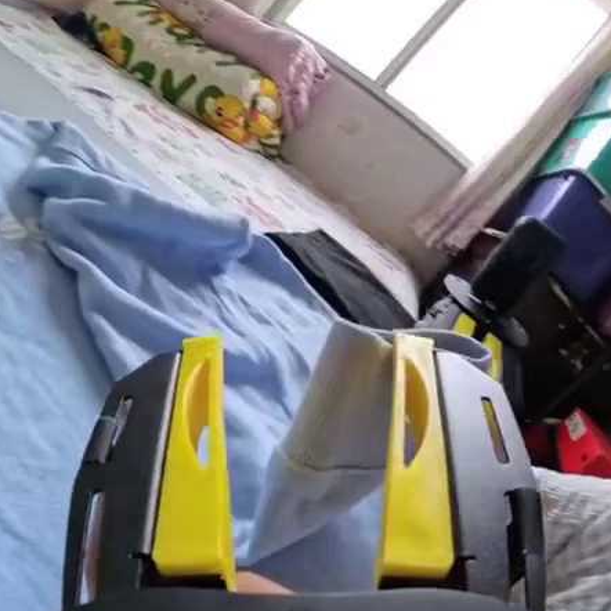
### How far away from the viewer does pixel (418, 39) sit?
About 232.2 centimeters.

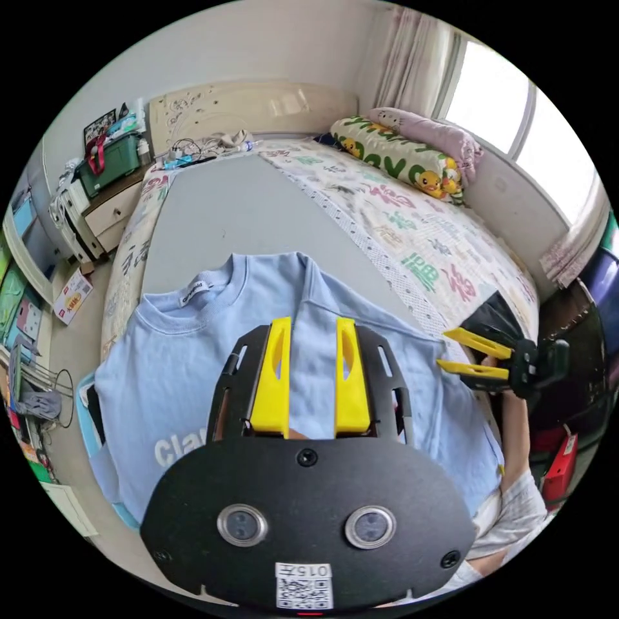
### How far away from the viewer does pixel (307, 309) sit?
About 35.7 centimeters.

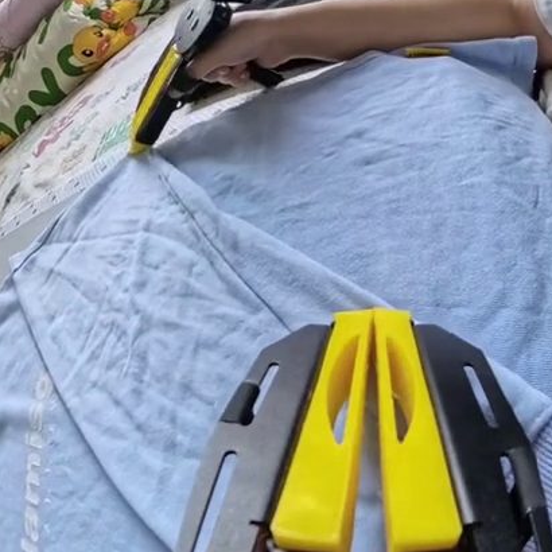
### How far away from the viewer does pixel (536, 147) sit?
About 27.2 centimeters.

